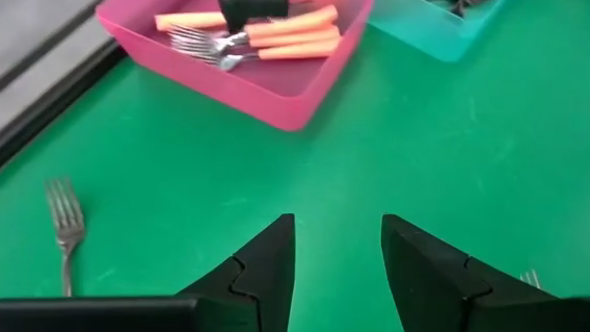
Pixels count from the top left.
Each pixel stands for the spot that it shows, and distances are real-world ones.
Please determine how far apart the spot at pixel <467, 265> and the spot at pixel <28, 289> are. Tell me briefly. About 0.365 m, straight-line.
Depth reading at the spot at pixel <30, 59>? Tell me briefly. That's 1.629 m.
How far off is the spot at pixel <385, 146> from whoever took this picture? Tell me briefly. It's about 0.352 m away.
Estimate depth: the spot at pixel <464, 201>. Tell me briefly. Maybe 0.320 m.
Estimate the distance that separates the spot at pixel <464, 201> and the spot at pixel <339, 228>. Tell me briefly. I get 0.126 m.
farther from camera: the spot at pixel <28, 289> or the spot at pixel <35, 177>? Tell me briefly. The spot at pixel <35, 177> lies farther out.
